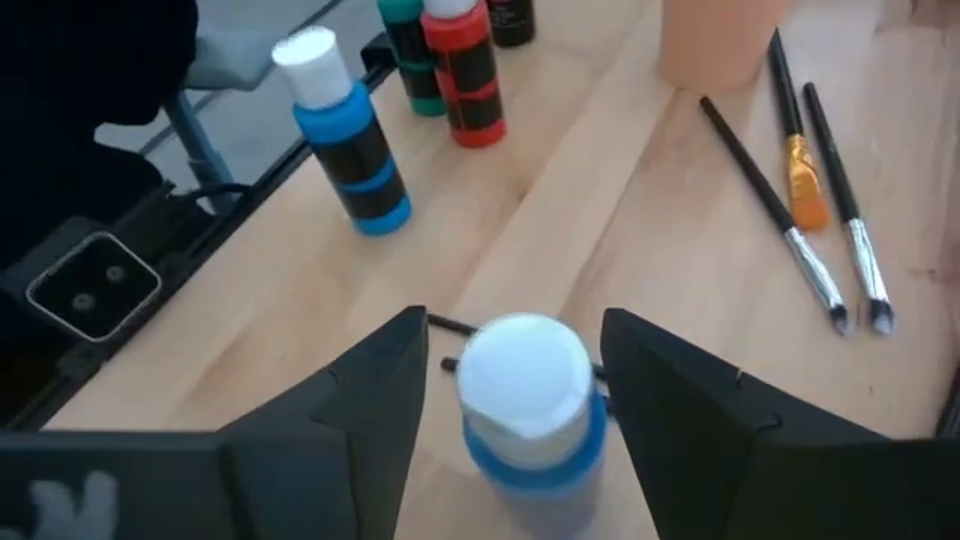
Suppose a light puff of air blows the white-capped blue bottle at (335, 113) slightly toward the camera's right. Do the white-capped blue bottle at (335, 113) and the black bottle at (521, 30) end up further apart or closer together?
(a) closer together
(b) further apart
(a)
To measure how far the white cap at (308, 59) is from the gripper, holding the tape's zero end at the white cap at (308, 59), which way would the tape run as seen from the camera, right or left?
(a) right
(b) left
(a)
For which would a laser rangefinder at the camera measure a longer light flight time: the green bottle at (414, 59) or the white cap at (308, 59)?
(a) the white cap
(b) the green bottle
(b)
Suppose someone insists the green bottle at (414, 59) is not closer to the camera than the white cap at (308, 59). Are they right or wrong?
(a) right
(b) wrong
(a)
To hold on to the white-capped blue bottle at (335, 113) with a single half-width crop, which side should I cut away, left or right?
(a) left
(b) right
(b)
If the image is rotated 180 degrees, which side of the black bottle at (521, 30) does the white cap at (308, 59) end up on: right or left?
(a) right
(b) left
(a)
